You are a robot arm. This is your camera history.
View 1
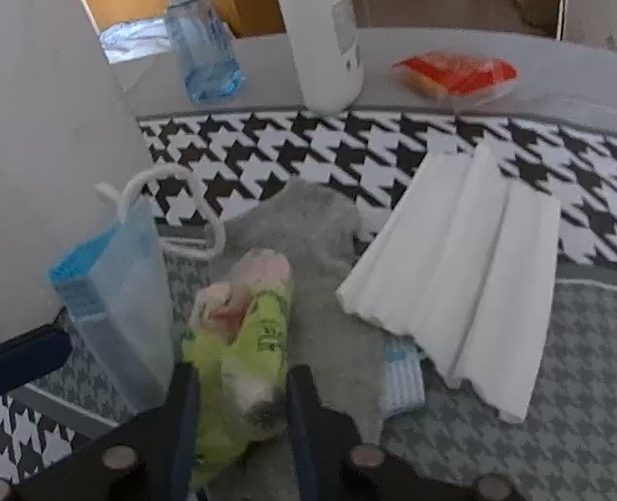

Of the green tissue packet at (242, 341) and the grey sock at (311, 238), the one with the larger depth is the grey sock.
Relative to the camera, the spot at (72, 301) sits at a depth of 93 millimeters.
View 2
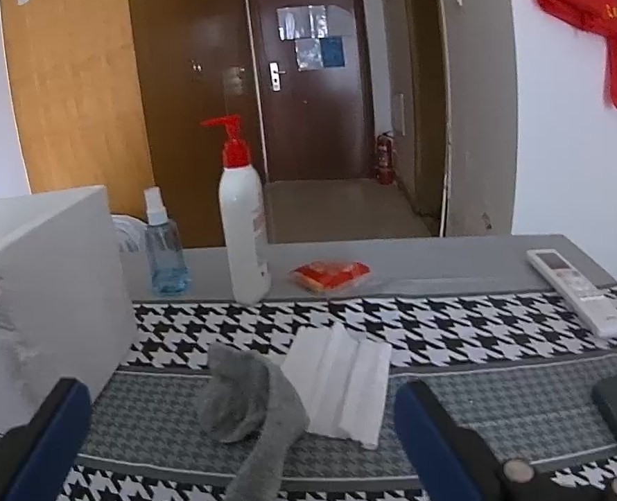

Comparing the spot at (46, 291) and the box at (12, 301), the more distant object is the spot at (46, 291).
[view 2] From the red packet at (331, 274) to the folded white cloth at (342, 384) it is 164 millimeters.
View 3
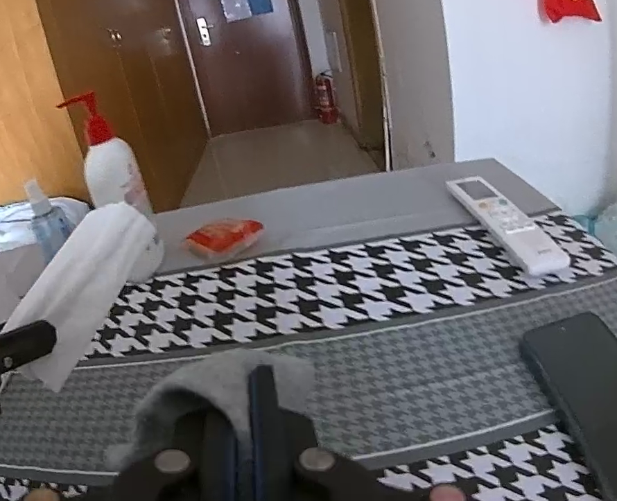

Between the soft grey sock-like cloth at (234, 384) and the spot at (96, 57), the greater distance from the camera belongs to the spot at (96, 57).
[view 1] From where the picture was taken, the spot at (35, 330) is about 128 millimeters away.
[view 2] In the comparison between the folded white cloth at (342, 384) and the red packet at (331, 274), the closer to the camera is the folded white cloth.
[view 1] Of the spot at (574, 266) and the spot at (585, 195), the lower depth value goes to the spot at (574, 266).
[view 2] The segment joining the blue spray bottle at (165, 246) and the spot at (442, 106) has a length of 2544 millimeters.
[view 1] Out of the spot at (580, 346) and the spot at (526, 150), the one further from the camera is the spot at (526, 150).
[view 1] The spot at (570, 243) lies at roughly 178 millimeters from the camera.
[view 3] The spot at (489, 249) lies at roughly 377 millimeters from the camera.
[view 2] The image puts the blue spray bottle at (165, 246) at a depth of 464 millimeters.
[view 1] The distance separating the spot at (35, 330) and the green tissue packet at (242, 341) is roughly 79 millimeters.
